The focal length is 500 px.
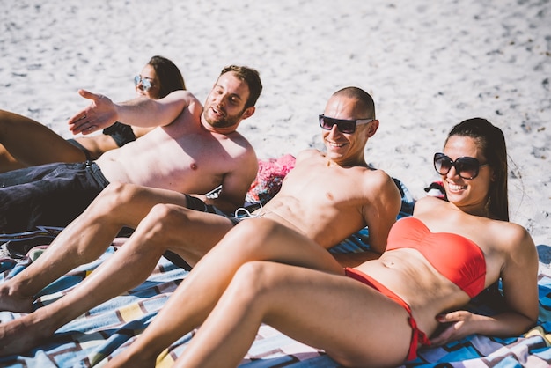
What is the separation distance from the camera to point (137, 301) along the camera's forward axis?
279cm

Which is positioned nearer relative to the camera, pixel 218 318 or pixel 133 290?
pixel 218 318

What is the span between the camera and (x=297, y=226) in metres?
3.03

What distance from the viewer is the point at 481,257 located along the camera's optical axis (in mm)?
2406

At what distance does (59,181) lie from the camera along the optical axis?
3.40 meters

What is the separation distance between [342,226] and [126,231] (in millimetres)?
1495

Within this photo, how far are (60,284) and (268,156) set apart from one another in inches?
107

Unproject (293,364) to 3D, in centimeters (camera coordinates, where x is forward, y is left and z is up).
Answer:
(227, -8, -82)

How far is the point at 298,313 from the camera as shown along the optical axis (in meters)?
1.91

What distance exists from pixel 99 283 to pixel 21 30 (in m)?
7.99

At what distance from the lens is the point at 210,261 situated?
2072 mm

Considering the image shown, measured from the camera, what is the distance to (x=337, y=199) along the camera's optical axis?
10.0 feet

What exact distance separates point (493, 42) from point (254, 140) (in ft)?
14.8

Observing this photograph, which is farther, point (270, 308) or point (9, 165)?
point (9, 165)

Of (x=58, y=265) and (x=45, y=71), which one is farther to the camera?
(x=45, y=71)

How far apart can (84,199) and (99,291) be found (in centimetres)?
128

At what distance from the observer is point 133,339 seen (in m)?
2.46

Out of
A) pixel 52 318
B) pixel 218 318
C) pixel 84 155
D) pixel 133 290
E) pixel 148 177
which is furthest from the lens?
pixel 84 155

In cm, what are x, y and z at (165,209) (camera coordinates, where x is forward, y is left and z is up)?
(247, 54, -13)

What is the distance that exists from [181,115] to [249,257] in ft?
6.66

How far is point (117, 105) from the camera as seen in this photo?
3.39m

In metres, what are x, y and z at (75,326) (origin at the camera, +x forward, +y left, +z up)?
(2.53, 1.00, -0.71)

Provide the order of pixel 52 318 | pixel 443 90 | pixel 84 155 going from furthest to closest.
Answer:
1. pixel 443 90
2. pixel 84 155
3. pixel 52 318
